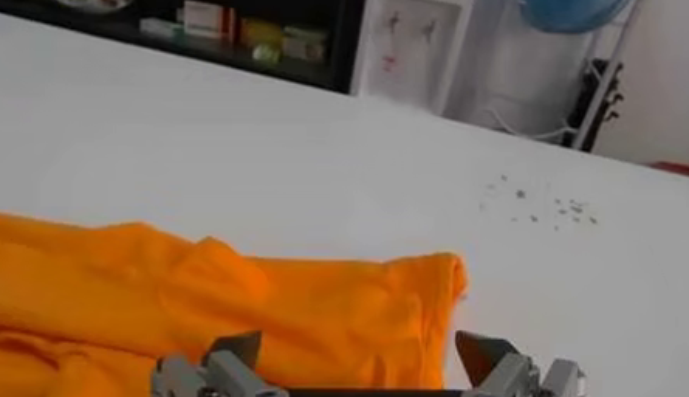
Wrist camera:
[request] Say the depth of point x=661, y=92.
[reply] About 181.8 cm from the camera.
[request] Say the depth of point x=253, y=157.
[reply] About 47.9 cm from the camera.
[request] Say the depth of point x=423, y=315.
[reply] About 33.3 cm from the camera.
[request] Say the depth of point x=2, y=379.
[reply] About 24.6 cm from the camera.
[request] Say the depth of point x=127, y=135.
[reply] About 47.3 cm from the camera.
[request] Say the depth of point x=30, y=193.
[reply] About 37.5 cm from the camera.
